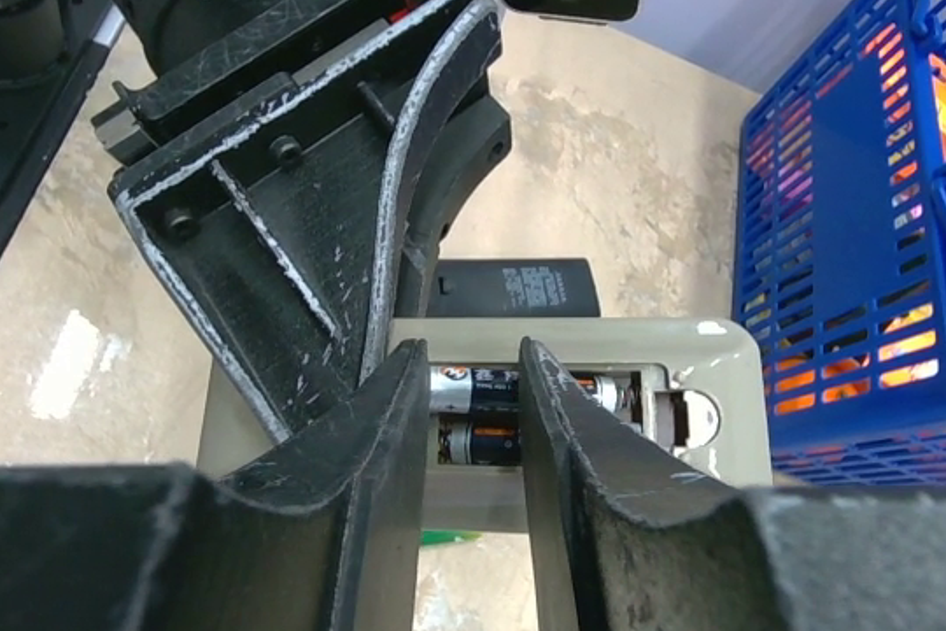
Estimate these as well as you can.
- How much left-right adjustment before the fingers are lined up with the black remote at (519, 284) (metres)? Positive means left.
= -0.027
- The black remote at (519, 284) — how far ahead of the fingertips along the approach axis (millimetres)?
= 205
